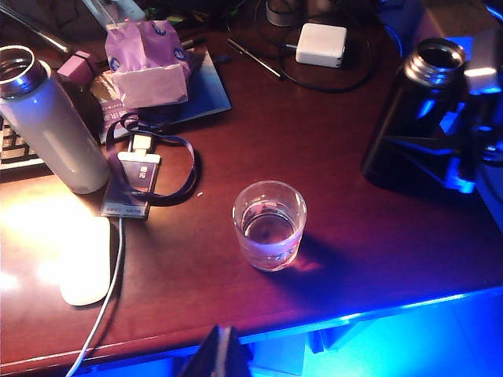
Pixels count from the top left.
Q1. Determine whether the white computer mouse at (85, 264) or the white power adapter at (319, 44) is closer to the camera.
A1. The white computer mouse

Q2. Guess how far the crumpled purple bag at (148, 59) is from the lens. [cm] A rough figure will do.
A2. About 51 cm

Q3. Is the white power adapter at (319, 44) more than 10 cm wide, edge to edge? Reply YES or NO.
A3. NO

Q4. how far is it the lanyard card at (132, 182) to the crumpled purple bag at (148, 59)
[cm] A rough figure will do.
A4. About 18 cm

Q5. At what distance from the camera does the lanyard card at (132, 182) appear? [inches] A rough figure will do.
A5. About 20 in

